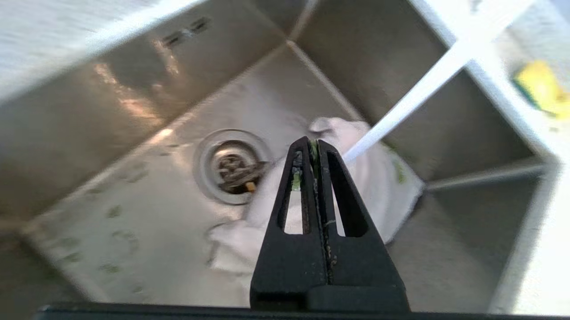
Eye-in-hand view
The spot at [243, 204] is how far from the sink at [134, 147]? The distance separating the sink at [134, 147] and the spot at [243, 204] is roughly 18.2 cm.
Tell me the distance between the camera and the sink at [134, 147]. From the viewpoint of this photo, the sink at [134, 147] is 41.7 cm away.
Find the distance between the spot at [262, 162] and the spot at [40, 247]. Straight-line distance, the spot at [262, 162] to the spot at [40, 247]: 31.4 cm.
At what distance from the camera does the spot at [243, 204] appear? The distance from the camera to the spot at [243, 204] is 45.0 cm.
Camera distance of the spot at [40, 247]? Measured from the camera, the spot at [40, 247] is 36.3 cm away.
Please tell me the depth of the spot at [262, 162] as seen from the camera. Relative to the camera, the spot at [262, 162] sits at a depth of 46.7 cm.
